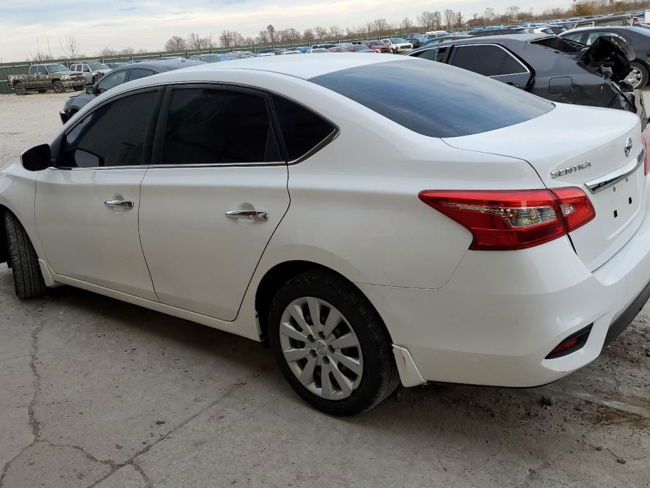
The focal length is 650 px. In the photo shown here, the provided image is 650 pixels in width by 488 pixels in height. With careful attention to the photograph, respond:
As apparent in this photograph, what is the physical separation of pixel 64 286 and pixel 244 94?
2.71 m

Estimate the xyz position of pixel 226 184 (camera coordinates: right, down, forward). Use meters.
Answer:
(-0.48, -0.29, 3.16)

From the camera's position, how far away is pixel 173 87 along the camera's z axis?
357 cm

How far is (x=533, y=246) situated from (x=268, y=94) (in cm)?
147

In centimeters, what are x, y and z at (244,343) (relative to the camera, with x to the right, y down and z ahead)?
(-50, 62, 403)

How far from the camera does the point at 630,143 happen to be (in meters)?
2.94

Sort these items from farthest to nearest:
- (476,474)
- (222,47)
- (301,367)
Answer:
(222,47) > (301,367) > (476,474)

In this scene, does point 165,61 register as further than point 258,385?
Yes

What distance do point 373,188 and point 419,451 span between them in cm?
116

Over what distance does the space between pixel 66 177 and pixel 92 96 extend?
34.0 ft

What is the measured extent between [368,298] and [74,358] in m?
2.14

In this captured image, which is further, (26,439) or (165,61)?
(165,61)

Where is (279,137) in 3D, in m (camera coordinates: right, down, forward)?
(-0.21, -0.50, 3.03)

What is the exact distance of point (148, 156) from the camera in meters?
3.61

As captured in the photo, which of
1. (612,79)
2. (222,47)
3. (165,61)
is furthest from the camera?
(222,47)

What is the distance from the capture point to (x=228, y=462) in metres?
2.81

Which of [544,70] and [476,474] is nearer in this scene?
[476,474]

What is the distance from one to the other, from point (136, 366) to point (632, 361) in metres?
2.72

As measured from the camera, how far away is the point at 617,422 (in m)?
2.91

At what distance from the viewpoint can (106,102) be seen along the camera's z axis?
3977 millimetres

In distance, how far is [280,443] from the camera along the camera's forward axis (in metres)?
2.93

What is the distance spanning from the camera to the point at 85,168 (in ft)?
13.1

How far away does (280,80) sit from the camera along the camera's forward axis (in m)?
3.10
